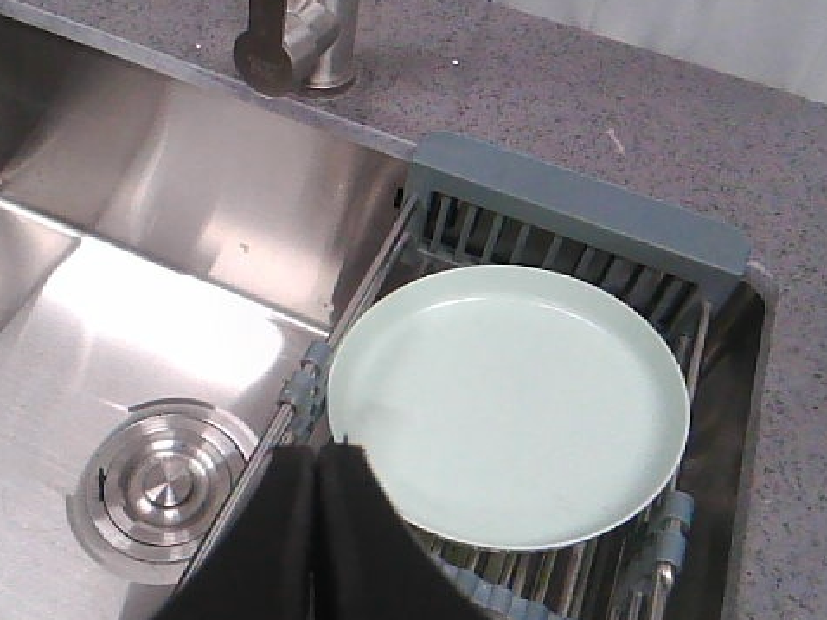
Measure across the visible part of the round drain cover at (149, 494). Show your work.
True size ≈ 13.1 cm
Edges: (104, 565), (207, 403)
Size in pixels = √((207 − 104)² + (565 − 403)²) = 192 px
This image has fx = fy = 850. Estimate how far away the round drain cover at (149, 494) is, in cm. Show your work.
Distance from the camera = focal length × true size ÷ size in pixels = 850 × 13.1 ÷ 192 = 58.0 cm
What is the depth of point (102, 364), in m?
0.641
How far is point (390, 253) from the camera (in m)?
0.510
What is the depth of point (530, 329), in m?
0.490
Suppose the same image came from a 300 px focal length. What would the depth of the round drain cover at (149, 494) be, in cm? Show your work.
Distance from the camera = focal length × true size ÷ size in pixels = 300 × 13.1 ÷ 192 = 20.5 cm
